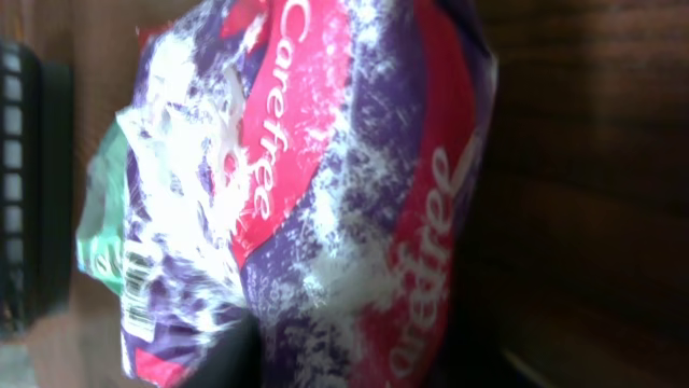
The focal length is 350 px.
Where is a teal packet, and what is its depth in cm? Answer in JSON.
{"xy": [99, 231], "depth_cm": 17.8}
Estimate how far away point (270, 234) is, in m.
0.062
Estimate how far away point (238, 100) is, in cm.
6.9
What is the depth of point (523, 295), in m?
0.086
